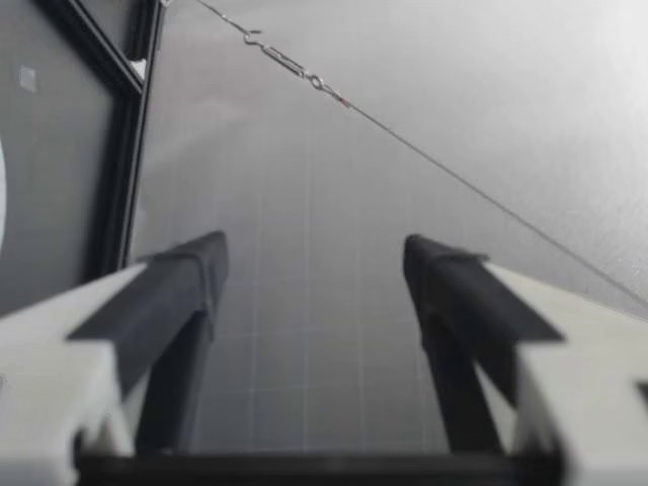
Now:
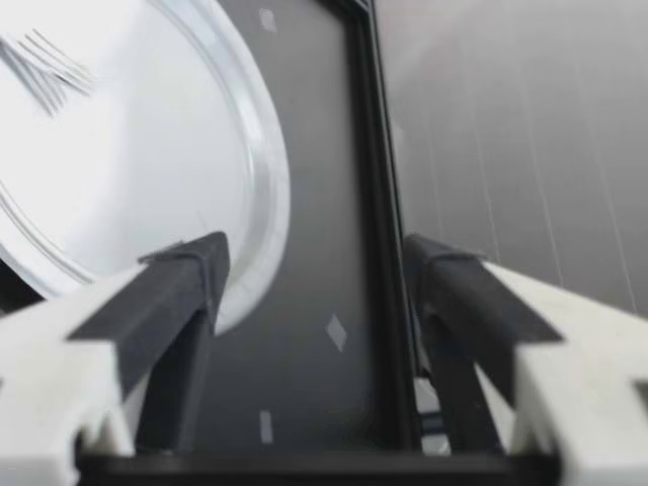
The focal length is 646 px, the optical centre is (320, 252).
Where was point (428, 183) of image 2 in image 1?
hidden
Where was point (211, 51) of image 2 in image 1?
out of view
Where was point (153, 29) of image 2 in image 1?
out of view
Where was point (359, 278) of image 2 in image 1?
hidden
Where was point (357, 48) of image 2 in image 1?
[122, 123]
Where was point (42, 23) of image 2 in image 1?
out of view
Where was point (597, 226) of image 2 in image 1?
[292, 344]
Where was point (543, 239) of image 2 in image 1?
[245, 346]
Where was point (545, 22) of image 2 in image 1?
[291, 153]
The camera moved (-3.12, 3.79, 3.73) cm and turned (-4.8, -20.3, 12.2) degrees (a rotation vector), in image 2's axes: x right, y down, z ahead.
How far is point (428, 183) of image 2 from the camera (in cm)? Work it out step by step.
Same point in image 1: hidden, so can't triangulate
Estimated depth ≈ 60.3 cm
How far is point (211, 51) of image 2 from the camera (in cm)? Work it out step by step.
Same point in image 1: out of view, so can't triangulate
Estimated depth ≈ 45.8 cm
